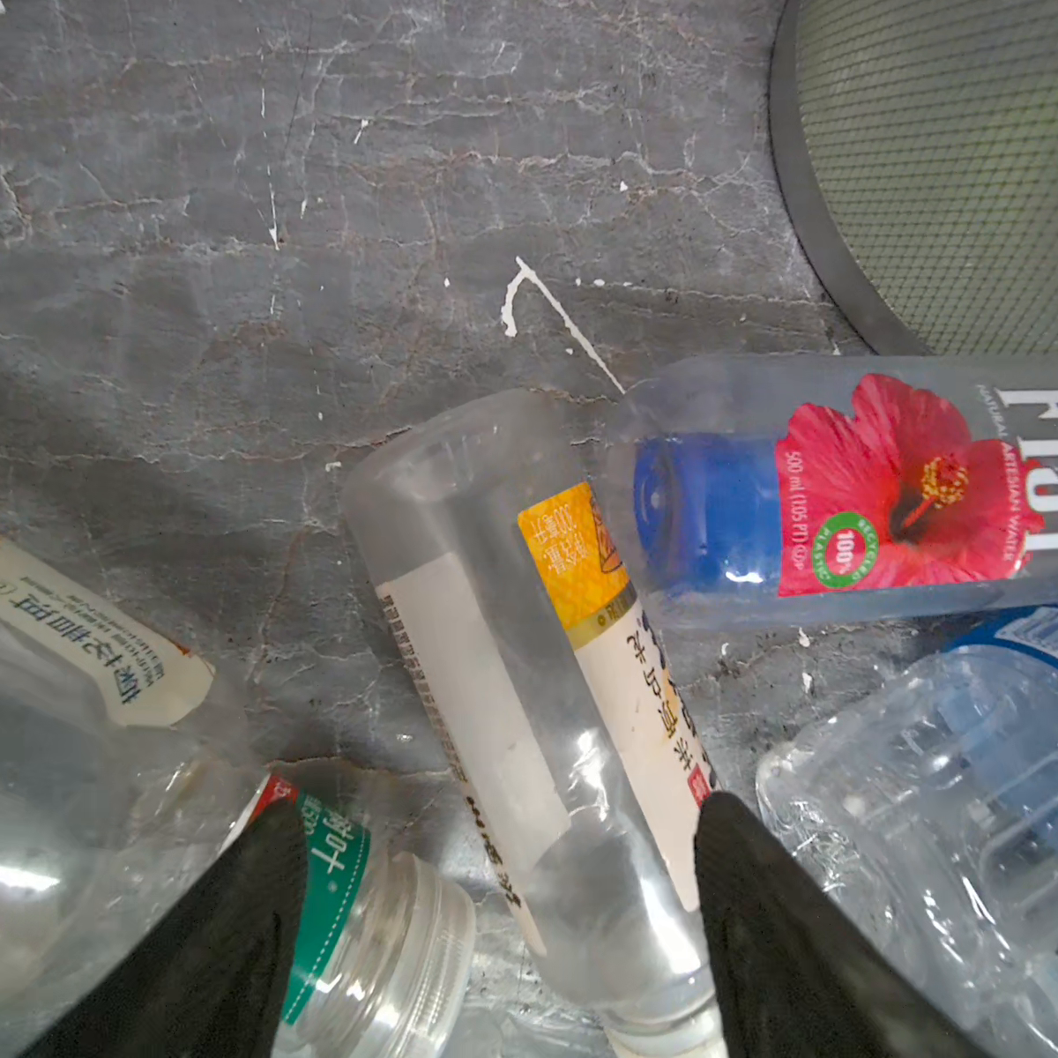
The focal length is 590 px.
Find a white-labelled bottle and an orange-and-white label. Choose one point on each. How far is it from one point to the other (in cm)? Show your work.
White-labelled bottle: at (531, 651), depth: about 12.4 cm
Orange-and-white label: at (619, 651), depth: about 12.9 cm
Offset across the image: about 1.9 cm
Depth offset = 12.9 - 12.4 = 0.5 cm
Total distance = sqrt(offset across the image^2 + depth offset^2) = sqrt(1.9^2 + 0.5^2) = 2.0 cm
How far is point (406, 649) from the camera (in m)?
0.13
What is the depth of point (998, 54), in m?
0.15
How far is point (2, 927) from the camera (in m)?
0.11
